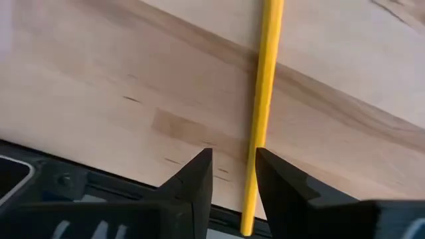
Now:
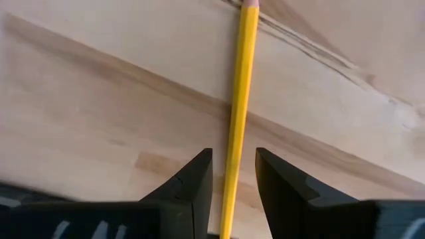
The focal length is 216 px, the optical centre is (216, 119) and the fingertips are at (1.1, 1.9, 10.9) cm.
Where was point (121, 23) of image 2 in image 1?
out of view
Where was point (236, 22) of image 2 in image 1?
out of view
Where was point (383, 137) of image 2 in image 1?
out of view
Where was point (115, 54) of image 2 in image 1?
out of view
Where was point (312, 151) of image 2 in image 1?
[351, 113]
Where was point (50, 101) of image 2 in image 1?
[61, 50]
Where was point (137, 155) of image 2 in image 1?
[153, 115]
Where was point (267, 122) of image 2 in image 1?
[299, 76]
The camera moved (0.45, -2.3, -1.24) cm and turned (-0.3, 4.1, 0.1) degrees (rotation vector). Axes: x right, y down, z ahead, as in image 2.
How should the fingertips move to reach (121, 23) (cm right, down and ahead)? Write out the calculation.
Match in image 1: out of view, so can't triangulate
Depth ≈ 9.2 cm
Right of the camera = (x - centre x) * depth / focal length = (121 - 216) * 9.2 / 216 = -4.0 cm
Down from the camera = (y - centre y) * depth / focal length = (23 - 119) * 9.2 / 216 = -4.1 cm
Offset = (right, down, depth) - fingertips = (-4.0, -4.1, 9.2) - (1.1, 1.9, 10.9) = (-5.1, -6.0, -1.7) cm
If I closed now, would that point be between the fingertips? no
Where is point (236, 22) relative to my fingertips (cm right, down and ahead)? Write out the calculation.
Match in image 1: out of view, so can't triangulate
Depth ≈ 9.4 cm
Right of the camera = (x - centre x) * depth / focal length = (236 - 216) * 9.4 / 216 = 0.9 cm
Down from the camera = (y - centre y) * depth / focal length = (22 - 119) * 9.4 / 216 = -4.2 cm
Offset = (right, down, depth) - fingertips = (0.9, -4.2, 9.4) - (1.1, 1.9, 10.9) = (-0.2, -6.1, -1.5) cm
If I closed now, would that point be between the fingertips? no
